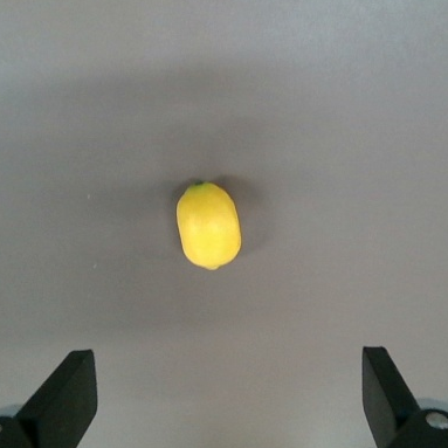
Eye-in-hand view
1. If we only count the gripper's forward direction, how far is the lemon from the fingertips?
around 0.273 metres
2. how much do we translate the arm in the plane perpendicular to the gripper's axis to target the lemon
left: 0.038 metres / up: 0.008 metres
